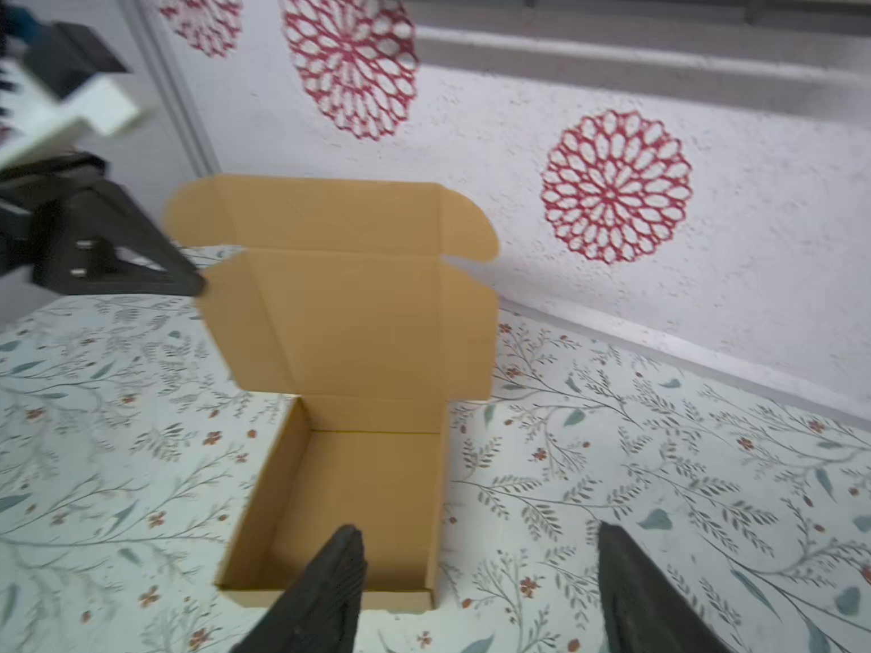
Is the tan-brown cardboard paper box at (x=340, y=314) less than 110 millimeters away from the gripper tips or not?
no
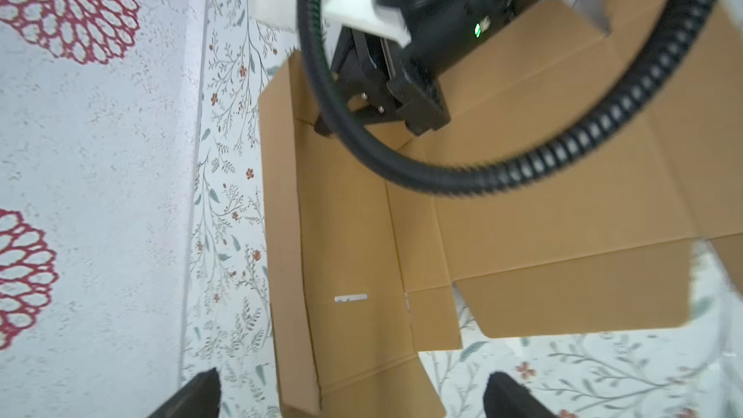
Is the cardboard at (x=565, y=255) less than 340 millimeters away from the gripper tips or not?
yes
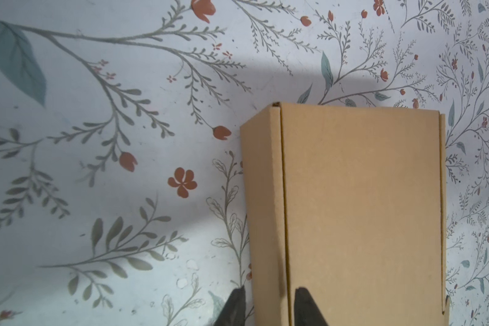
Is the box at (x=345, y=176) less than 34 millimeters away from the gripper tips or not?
no
